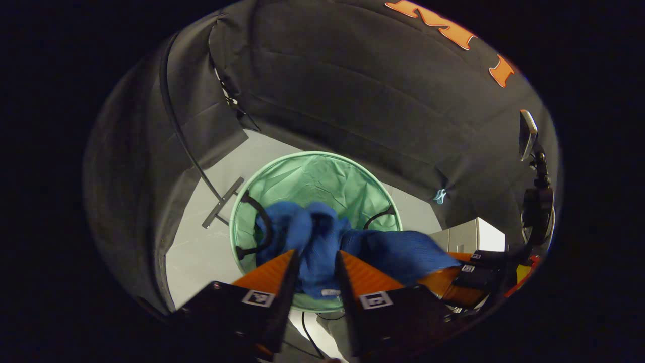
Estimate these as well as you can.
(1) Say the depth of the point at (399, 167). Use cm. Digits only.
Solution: 81.0
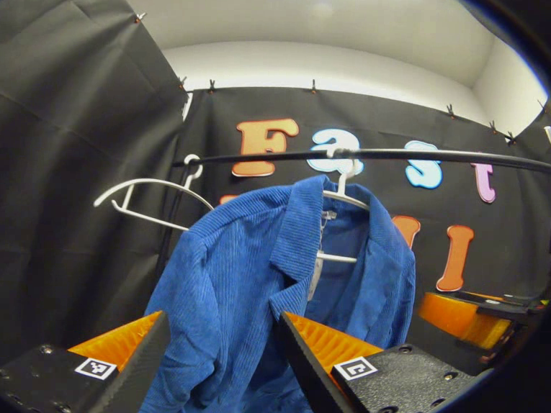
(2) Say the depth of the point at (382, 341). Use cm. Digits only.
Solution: 29.1
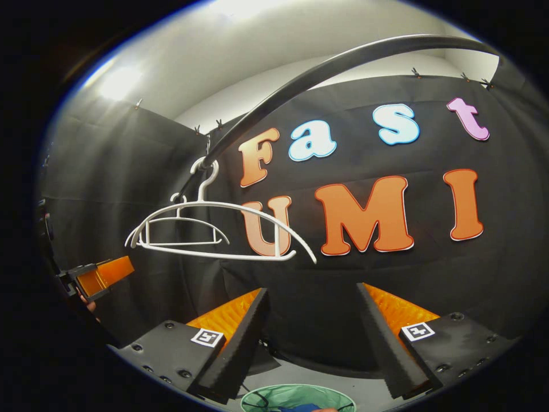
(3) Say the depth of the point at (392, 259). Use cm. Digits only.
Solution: 53.6
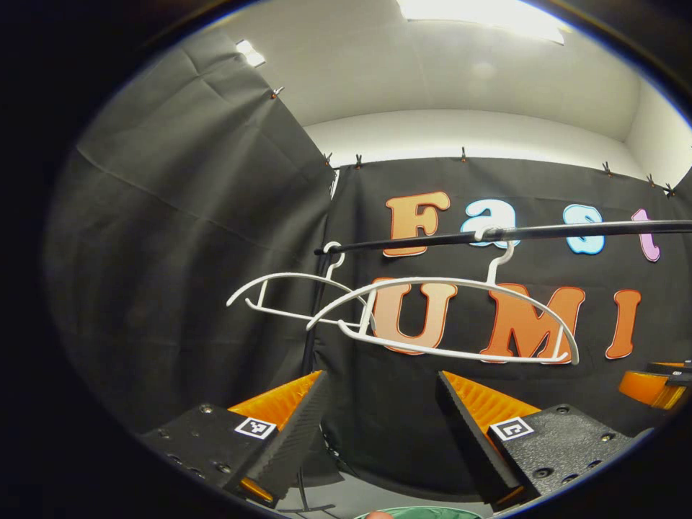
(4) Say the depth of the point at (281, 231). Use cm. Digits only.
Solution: 83.6
